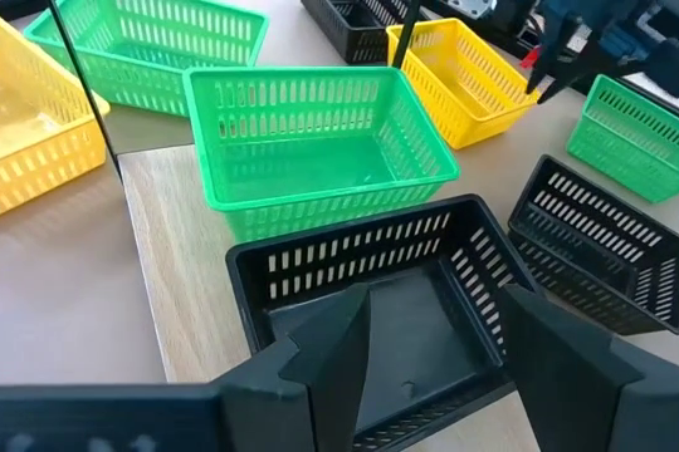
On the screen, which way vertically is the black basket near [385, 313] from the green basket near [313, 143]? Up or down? down
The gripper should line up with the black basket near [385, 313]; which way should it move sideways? left
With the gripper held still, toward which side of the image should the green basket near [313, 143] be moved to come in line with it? right
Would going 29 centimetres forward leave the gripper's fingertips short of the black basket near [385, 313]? nope
